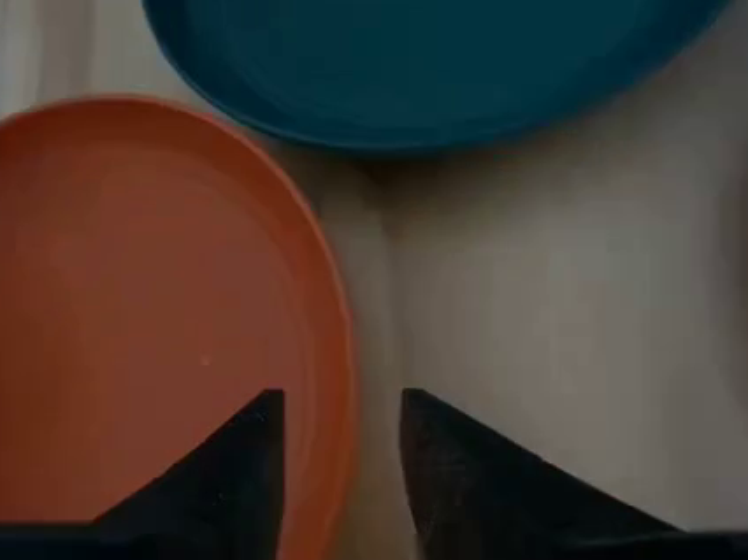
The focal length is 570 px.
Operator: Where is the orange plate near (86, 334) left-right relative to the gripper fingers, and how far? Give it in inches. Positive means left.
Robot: 3.4
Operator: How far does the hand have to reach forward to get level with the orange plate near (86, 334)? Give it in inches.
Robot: 3.7
